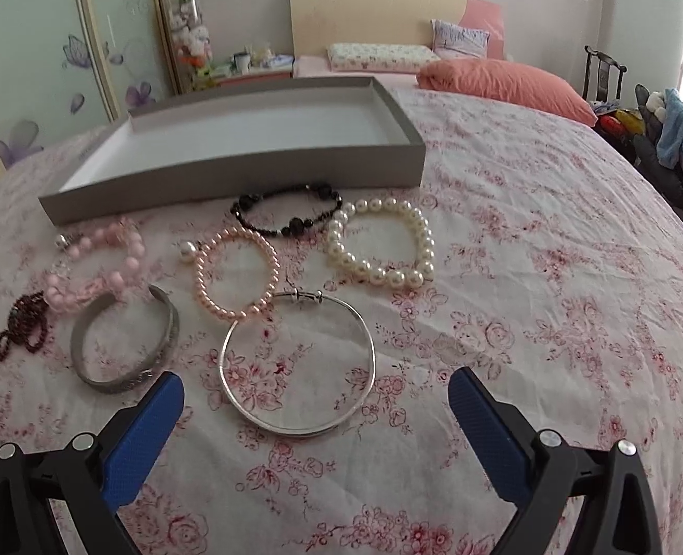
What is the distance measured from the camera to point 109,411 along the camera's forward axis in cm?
11.2

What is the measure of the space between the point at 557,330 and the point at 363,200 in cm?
14.2

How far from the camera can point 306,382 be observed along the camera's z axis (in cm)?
13.0

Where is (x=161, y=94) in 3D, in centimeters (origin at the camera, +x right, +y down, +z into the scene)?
(-116.6, -123.4, 162.4)

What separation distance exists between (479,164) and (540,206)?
67 millimetres

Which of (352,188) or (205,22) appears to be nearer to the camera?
(352,188)

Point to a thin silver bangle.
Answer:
(299, 359)

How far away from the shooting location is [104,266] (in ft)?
0.571

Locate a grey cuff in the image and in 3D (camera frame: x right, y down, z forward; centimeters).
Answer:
[125,341], at (-11.3, 3.4, 13.9)

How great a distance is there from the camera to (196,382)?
0.127m

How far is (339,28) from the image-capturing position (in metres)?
1.629

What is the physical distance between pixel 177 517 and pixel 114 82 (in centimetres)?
185.5

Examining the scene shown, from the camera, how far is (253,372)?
13.2cm

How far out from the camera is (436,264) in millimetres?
176

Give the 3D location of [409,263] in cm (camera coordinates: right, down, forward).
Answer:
(3.8, -0.8, 17.6)

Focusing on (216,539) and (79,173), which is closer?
(216,539)

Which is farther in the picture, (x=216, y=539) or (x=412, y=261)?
(x=412, y=261)

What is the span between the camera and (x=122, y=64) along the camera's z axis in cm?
113.1

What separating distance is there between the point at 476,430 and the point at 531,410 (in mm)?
56

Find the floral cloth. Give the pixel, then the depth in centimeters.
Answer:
(525, 307), 15.5 centimeters

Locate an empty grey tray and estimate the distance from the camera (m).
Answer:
[234, 175], 0.201 m
